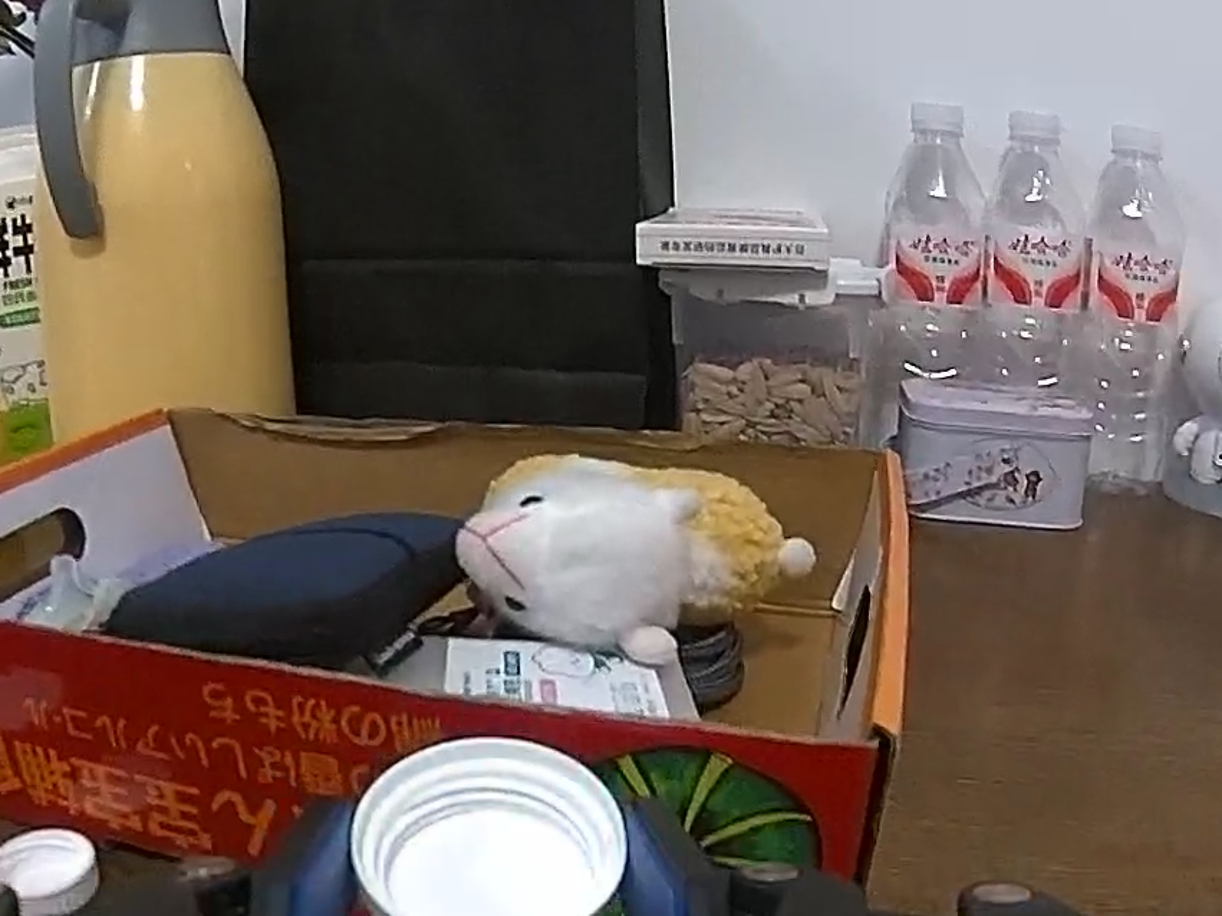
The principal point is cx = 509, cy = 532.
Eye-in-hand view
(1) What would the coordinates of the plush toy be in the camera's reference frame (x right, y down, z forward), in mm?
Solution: [28, -4, 277]
